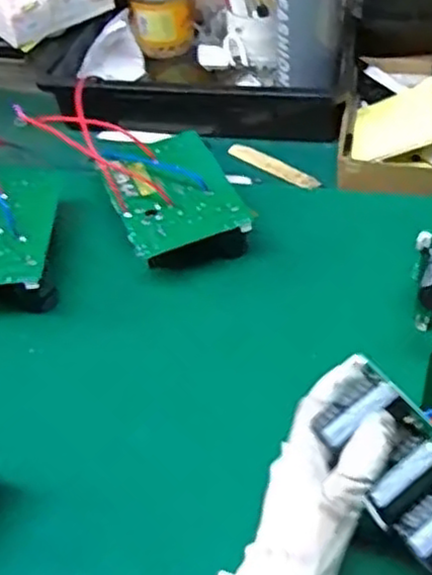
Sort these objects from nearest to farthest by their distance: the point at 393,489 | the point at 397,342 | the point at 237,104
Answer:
the point at 393,489 → the point at 397,342 → the point at 237,104

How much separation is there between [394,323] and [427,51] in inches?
17.09

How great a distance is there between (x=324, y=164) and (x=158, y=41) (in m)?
0.361

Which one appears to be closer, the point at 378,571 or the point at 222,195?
the point at 378,571

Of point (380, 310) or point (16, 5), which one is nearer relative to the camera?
point (380, 310)

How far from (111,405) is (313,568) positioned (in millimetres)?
240

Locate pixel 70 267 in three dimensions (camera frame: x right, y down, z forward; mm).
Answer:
(-141, -21, 718)

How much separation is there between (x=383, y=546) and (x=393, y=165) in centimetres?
39.6

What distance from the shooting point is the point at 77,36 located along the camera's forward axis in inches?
37.09

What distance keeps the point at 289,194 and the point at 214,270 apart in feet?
0.436

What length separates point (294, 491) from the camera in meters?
0.452

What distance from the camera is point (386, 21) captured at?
2.854ft

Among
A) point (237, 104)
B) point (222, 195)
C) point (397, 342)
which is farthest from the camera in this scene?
point (237, 104)

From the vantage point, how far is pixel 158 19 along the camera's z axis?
3.251 ft

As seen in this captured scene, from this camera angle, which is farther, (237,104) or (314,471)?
(237,104)

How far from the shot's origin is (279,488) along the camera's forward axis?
462 mm

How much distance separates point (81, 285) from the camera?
0.705 m

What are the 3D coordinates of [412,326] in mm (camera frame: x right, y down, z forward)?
(169, 33, 607)

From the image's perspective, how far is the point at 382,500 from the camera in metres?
0.441

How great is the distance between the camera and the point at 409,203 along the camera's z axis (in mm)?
685

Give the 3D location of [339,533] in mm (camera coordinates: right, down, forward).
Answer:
(74, 146, 431)

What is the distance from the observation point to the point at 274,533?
0.449 meters

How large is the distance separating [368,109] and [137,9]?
0.367 meters
